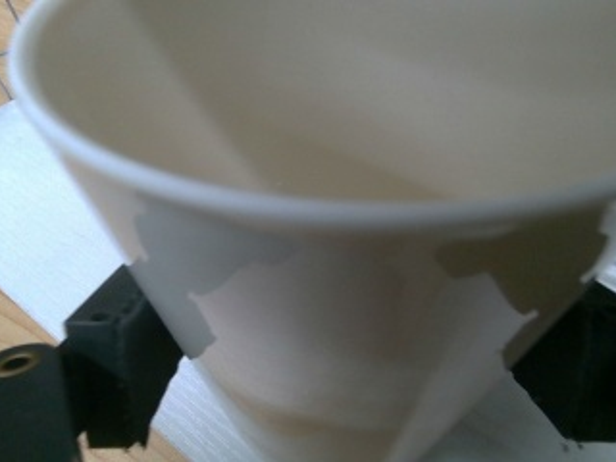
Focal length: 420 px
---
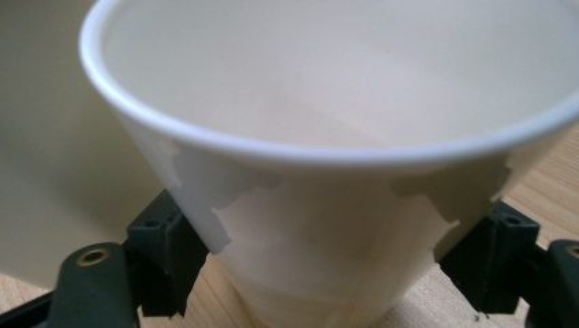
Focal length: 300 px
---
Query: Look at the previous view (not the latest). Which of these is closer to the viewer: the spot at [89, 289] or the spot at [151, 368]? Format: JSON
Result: {"answer": "spot at [151, 368]"}
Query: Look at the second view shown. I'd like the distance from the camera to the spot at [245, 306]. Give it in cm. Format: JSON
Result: {"answer_cm": 11.4}
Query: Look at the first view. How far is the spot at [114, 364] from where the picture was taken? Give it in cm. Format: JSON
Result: {"answer_cm": 6.6}
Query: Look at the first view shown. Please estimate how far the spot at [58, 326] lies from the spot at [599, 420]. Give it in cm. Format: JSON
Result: {"answer_cm": 14.7}
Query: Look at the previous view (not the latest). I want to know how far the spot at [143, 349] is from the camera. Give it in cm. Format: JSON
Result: {"answer_cm": 7.1}
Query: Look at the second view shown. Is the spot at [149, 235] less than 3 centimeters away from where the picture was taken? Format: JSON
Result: {"answer": false}
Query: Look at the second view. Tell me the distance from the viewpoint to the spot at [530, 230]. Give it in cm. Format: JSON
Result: {"answer_cm": 6.5}
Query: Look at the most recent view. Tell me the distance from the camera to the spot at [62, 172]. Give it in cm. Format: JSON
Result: {"answer_cm": 7.4}
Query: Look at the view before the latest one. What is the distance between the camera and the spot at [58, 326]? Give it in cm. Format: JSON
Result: {"answer_cm": 13.6}
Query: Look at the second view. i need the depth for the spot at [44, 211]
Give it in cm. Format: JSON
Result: {"answer_cm": 7.8}
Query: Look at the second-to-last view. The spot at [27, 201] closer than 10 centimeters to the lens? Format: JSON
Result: {"answer": false}
